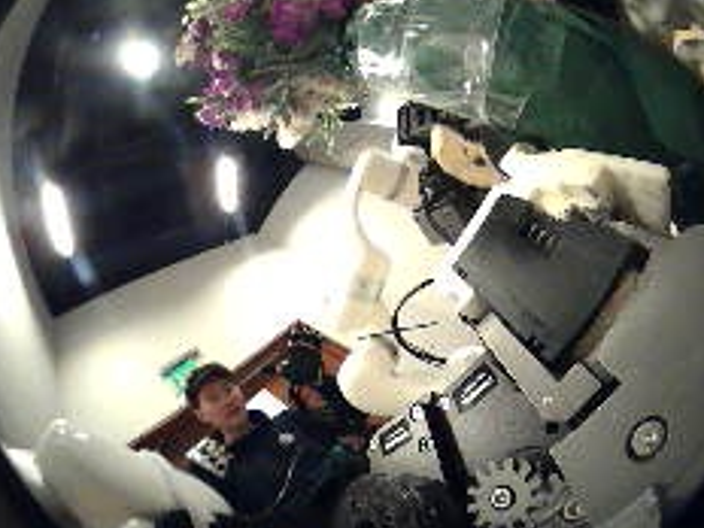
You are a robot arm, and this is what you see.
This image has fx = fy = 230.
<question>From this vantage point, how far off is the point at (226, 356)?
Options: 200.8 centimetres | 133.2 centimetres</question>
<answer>133.2 centimetres</answer>
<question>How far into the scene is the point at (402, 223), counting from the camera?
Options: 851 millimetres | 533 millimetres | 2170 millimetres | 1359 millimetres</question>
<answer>2170 millimetres</answer>
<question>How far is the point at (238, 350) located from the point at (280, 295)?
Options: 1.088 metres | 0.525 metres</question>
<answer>0.525 metres</answer>
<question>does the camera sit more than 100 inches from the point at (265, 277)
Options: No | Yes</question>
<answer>No</answer>
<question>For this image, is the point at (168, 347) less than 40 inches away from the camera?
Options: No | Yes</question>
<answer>No</answer>
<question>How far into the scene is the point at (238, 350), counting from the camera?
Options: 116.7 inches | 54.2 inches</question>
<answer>54.2 inches</answer>
